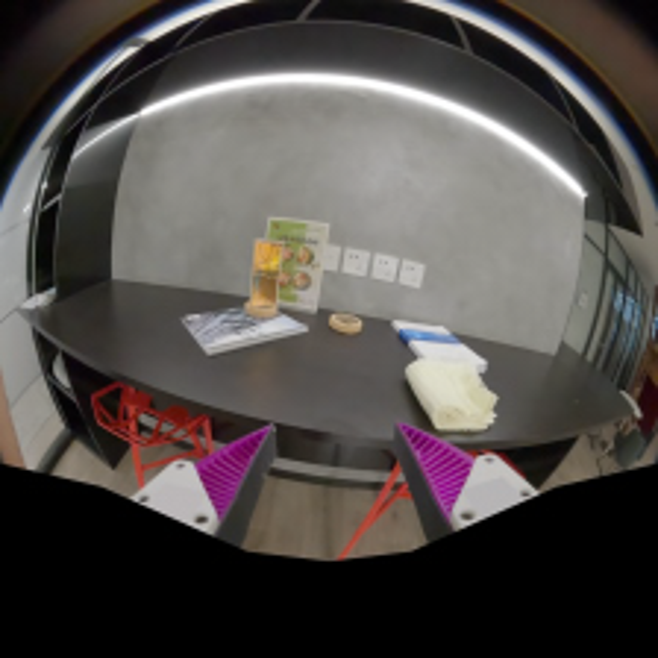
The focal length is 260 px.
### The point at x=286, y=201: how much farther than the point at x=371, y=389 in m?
0.306 metres.

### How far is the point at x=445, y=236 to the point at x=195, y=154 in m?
1.037 metres.

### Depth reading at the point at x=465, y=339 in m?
0.900 metres.

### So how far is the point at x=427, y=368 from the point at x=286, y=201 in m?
0.708 metres.

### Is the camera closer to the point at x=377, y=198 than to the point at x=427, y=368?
Nope.

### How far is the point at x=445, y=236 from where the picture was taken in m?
0.826 metres.

